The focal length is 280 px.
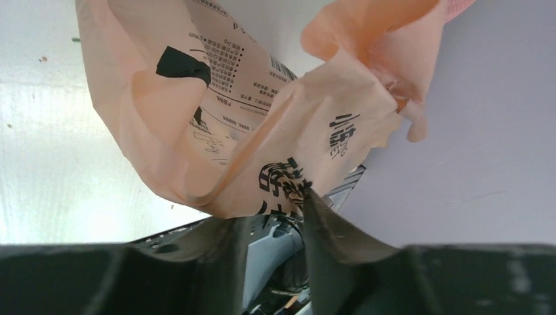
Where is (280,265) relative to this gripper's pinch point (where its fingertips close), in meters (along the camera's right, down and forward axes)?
(0.004, 0.293, 0.669)

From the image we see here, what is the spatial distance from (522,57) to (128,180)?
0.777 meters

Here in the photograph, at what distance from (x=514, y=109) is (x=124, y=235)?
782 millimetres

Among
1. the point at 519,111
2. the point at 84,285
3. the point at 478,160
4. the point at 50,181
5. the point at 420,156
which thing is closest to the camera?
the point at 84,285

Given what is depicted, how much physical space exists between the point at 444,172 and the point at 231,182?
75.4 cm

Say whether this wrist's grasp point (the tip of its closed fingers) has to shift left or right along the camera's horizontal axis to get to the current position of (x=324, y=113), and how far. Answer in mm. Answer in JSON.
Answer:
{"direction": "right", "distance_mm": 22}

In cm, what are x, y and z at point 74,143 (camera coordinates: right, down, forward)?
(-17.2, -1.3, 23.4)

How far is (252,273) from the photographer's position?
0.712 m

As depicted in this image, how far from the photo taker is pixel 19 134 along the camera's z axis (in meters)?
0.204

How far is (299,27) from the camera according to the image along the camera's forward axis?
33.2cm

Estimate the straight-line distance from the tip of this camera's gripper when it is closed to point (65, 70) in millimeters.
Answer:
180

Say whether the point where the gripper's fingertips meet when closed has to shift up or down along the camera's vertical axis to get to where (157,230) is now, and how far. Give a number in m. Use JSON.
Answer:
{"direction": "down", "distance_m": 0.078}

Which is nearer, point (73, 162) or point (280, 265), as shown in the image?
point (73, 162)

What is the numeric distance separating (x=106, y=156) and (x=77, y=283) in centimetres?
26.7

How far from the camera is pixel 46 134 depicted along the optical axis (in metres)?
0.216

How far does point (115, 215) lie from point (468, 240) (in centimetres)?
78.1

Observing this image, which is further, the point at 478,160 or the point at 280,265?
the point at 280,265

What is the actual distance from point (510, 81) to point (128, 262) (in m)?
0.799

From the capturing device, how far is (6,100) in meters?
0.188

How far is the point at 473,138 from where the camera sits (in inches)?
26.30

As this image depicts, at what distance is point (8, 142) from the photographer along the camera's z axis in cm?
20.2

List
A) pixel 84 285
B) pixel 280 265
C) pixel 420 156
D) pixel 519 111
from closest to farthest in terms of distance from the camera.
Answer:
1. pixel 84 285
2. pixel 519 111
3. pixel 420 156
4. pixel 280 265

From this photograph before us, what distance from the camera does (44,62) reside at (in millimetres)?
189

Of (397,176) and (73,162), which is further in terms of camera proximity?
(397,176)

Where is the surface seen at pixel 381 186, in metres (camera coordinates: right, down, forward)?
(0.303, 0.083, 0.837)

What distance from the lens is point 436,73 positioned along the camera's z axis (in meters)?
0.699

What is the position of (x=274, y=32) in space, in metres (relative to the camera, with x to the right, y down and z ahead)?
(-0.006, -0.139, 0.310)
